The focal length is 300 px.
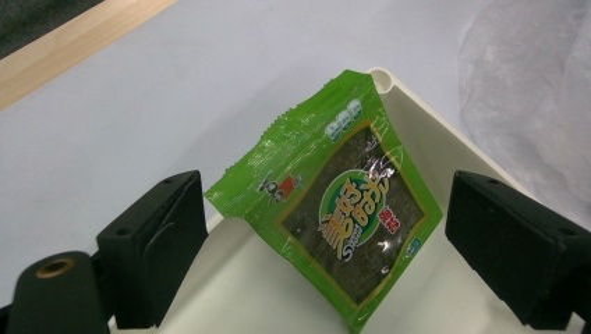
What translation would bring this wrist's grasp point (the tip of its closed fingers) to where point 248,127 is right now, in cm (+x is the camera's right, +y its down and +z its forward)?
(-4.8, -4.1, 13.8)

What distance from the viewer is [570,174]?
10.73 inches

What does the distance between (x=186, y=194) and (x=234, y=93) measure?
190 millimetres

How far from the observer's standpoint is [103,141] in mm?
236

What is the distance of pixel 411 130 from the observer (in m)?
0.21

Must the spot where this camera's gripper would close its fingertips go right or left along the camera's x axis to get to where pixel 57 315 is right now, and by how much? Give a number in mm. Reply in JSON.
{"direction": "left", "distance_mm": 48}

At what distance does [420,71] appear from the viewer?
0.28m

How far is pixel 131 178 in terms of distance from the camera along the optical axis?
0.758 ft

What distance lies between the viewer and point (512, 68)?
11.68 inches

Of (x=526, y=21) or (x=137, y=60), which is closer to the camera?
(x=137, y=60)

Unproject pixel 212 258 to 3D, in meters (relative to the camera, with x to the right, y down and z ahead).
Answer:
(-0.058, 0.064, 0.211)

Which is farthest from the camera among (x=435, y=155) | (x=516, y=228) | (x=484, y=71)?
(x=484, y=71)

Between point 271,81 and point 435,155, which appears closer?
point 435,155

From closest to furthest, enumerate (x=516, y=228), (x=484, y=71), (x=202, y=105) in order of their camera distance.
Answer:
(x=516, y=228) → (x=202, y=105) → (x=484, y=71)

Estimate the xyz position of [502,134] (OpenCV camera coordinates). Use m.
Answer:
(0.191, -0.031, 0.277)

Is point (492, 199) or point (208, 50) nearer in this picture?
point (492, 199)

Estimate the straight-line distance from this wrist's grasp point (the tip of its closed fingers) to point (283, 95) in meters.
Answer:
0.17

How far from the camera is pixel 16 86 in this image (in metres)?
0.24

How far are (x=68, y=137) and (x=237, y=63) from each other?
0.15 meters

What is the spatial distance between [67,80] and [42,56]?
3.3 centimetres

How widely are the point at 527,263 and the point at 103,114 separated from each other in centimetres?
27.7

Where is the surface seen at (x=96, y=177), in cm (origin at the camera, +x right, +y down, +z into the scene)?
(-15.1, 0.8, 22.9)

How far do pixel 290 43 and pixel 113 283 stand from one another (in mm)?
254

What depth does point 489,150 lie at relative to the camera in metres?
0.27

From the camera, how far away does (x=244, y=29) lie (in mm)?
274

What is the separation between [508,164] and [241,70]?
252mm

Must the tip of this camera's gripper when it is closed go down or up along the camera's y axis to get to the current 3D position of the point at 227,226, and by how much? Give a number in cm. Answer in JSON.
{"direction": "down", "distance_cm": 3.1}
